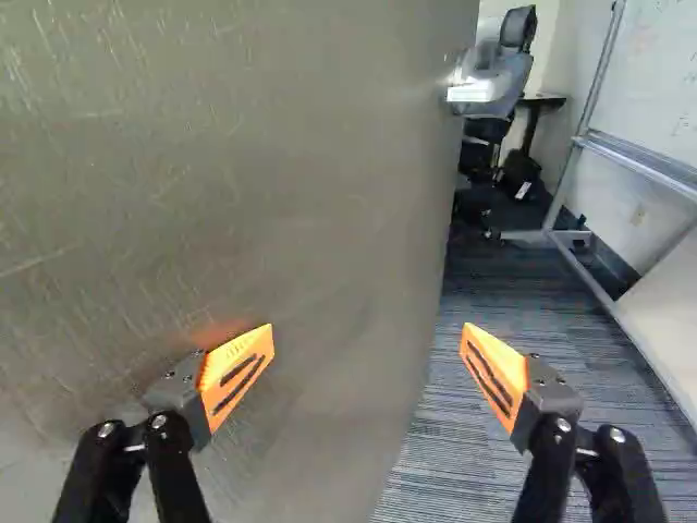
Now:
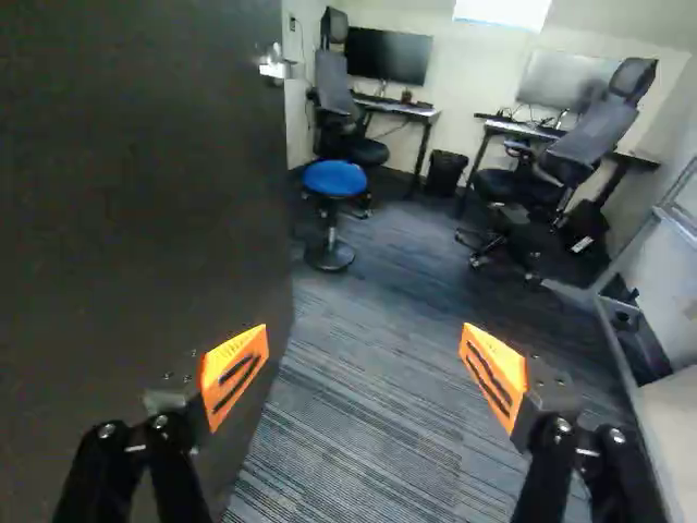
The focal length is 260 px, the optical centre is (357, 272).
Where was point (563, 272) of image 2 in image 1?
[515, 221]
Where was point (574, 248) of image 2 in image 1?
[518, 196]
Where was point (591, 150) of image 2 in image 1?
[504, 104]
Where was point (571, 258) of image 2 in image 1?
[517, 206]
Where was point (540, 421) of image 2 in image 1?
on the gripper
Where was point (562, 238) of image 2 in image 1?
[504, 190]
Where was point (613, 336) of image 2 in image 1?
[577, 263]
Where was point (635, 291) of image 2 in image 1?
[582, 216]
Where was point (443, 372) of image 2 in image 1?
[442, 351]
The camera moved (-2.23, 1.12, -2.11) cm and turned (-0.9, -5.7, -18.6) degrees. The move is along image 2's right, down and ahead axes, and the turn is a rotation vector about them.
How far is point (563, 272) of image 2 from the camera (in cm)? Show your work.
Same point in image 1: (515, 221)
Lens distortion: small
Corrected for the turn = (515, 221) rotated by (0.9, 5.7, 18.6) degrees = (562, 274)
Shift in y = 274 - 272 = 2 px, too small to triangulate
Depth ≈ 188.5 cm
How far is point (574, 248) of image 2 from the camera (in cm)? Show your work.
Same point in image 1: (518, 196)
Lens distortion: small
Corrected for the turn = (518, 196) rotated by (0.9, 5.7, 18.6) degrees = (575, 250)
Shift in y = 250 - 248 = 2 px, too small to triangulate
Depth ≈ 209.0 cm
